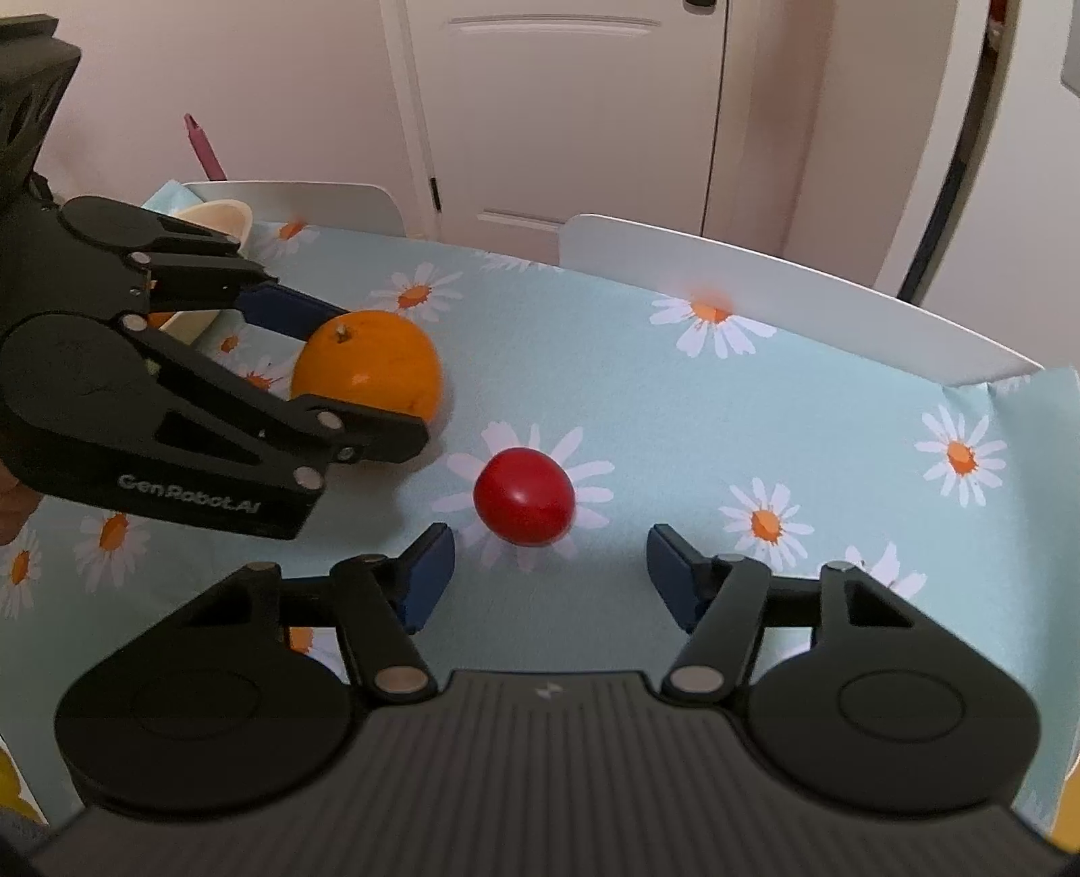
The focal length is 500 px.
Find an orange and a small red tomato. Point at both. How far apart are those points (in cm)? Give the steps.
Orange: at (365, 357), depth: about 16.3 cm
Small red tomato: at (523, 494), depth: about 15.6 cm
Difference across the image: about 7.0 cm
Depth difference = 16.3 - 15.6 = 0.7 cm
Distance = sqrt(difference across the image^2 + depth difference^2) = sqrt(7.0^2 + 0.7^2) = 7.0 cm
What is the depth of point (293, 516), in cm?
10.8
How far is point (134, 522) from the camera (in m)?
0.174
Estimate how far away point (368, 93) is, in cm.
101.0
